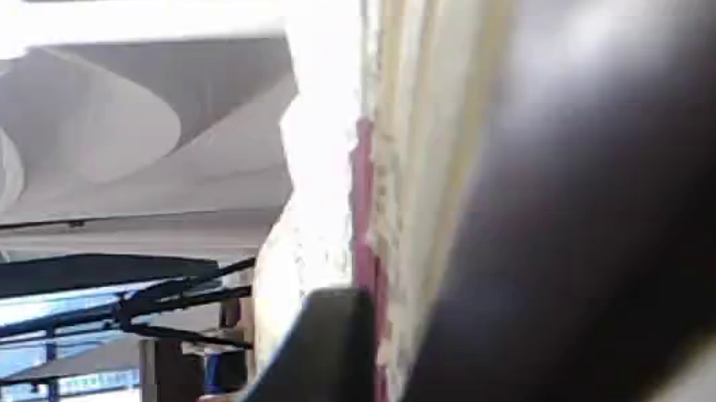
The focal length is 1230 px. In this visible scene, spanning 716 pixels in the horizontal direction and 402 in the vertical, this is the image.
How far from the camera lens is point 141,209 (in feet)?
9.973

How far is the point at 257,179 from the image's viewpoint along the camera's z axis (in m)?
2.970

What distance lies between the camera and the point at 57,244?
3.158 meters

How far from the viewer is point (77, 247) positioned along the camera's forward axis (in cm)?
316.9

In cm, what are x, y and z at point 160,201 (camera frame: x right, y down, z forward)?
(-47.7, -0.2, 300.7)

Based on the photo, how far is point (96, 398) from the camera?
481.9 cm

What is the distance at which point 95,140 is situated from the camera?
268.3 centimetres

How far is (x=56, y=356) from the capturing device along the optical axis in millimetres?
4822

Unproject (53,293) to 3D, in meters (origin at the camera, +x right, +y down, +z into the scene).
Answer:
(-1.222, 0.363, 5.074)

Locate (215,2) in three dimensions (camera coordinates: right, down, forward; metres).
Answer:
(-0.066, -0.093, 0.570)

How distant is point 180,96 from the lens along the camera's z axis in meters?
2.600

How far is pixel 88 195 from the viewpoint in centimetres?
290.9
